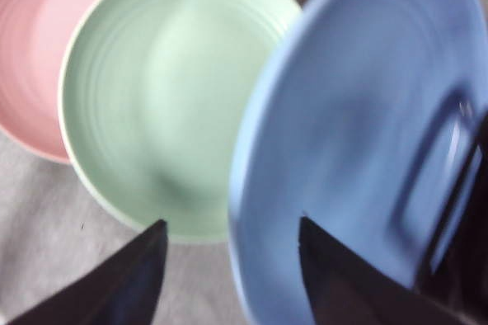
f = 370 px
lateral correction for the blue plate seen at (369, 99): Right.
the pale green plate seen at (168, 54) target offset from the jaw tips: 48 mm left, 32 mm up, 185 mm forward.
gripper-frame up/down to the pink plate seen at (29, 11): 59 mm up.
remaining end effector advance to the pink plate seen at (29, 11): 277 mm.
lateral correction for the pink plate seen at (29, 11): Left.
